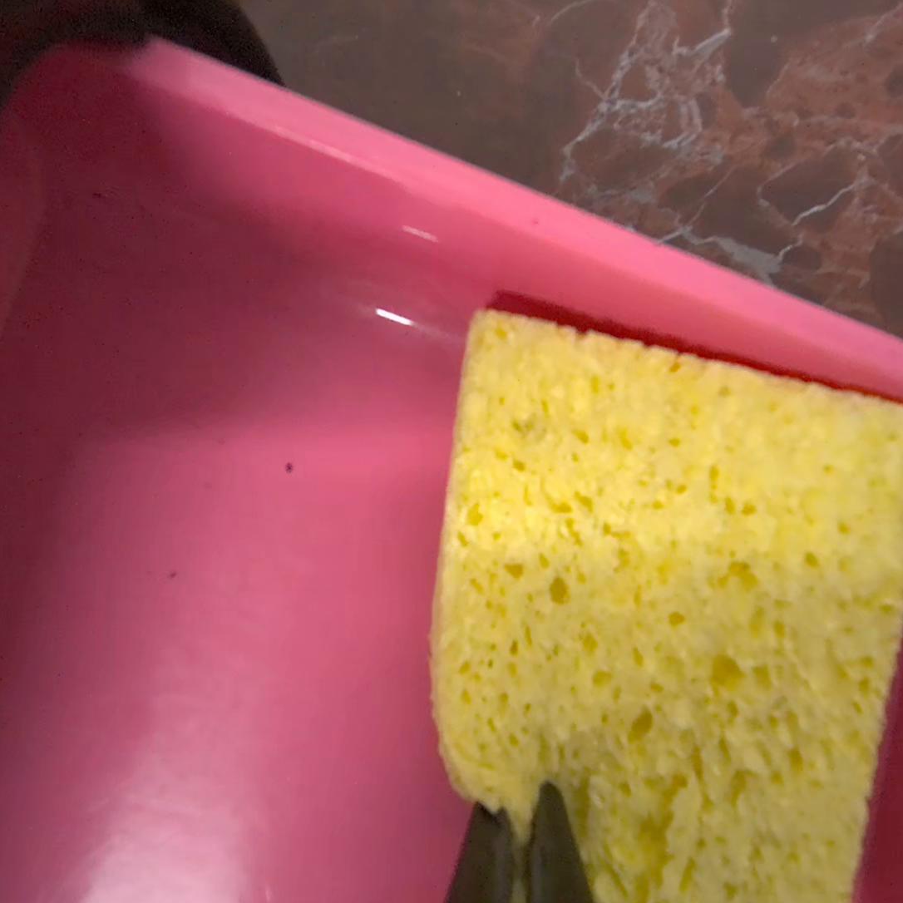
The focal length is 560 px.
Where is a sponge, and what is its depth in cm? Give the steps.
Location: (676, 609)
Edge pixels: (433, 621), (887, 710)
Size in pixels = √((887 - 433)² + (710 - 621)²) = 463 px
Real size ≈ 7.3 cm
Depth = focal length × real size / size in pixels = 560 × 7.3 / 463 = 8.8 cm
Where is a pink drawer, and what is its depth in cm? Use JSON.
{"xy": [165, 504], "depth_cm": 9.3}
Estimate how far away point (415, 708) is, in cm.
9.9
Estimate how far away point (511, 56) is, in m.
0.180
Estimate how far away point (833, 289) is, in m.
0.156
